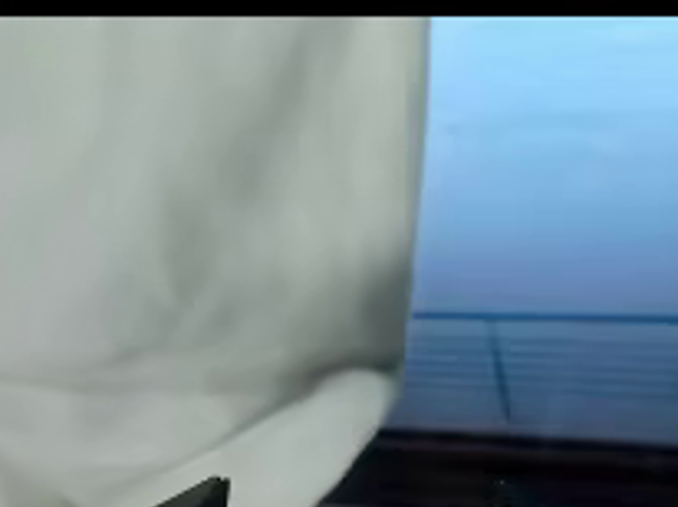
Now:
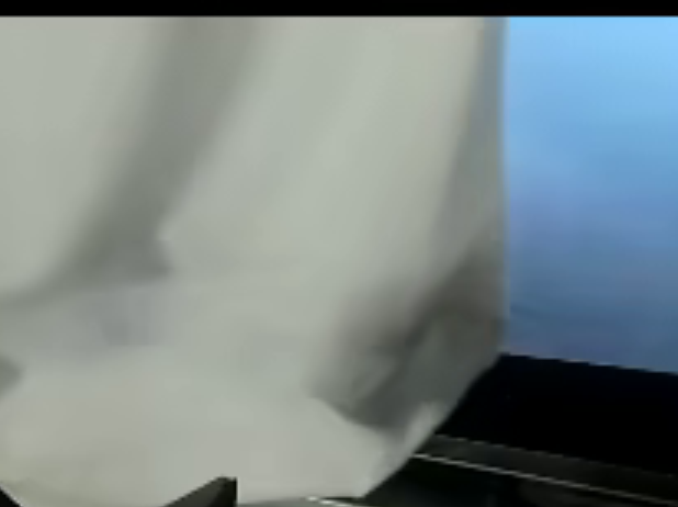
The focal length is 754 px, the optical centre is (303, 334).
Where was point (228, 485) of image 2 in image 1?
on the gripper
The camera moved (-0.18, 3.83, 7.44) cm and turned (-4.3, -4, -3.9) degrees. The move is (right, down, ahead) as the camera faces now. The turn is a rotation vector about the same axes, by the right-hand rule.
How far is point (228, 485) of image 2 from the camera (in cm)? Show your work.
In image 1: it moves with the camera, so can't triangulate
Estimated depth ≈ 16.0 cm
